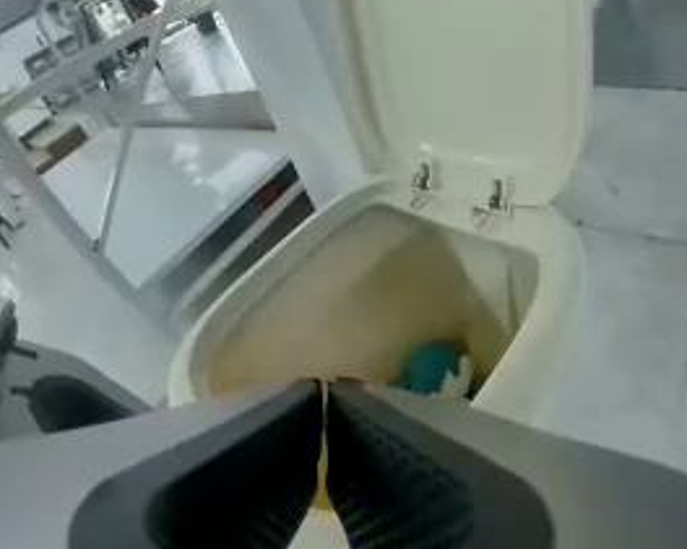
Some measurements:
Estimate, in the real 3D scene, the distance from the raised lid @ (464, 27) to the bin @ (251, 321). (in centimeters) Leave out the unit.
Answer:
26.5
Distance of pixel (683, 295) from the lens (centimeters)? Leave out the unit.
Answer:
52.9
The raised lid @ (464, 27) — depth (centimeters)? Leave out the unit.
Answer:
21.5
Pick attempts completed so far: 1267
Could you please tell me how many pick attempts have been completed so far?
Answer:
So far, 1267 pick attempts have been completed.
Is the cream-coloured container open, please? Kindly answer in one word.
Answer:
Yes
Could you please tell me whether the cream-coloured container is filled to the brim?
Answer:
No, it is mostly empty, with only a few things at the bottom.
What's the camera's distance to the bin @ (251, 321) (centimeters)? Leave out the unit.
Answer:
31.1
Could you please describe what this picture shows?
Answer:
A gripper with dark fingers is in front of an open, cream-coloured container with a teal item and something pale at the bottom, with a white table or cabinet and other equipment in the background.
